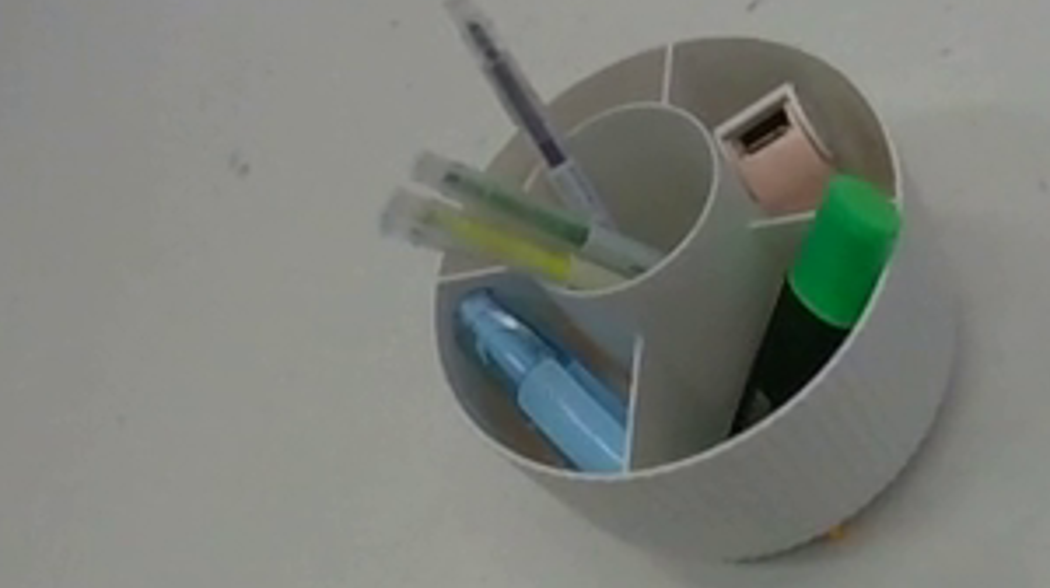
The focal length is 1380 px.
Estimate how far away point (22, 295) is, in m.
0.687
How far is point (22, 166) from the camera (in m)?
0.735
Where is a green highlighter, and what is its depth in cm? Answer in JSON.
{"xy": [845, 253], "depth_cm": 36.1}
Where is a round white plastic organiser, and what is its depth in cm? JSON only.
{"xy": [712, 495], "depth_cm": 38.4}
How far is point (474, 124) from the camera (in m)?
0.592
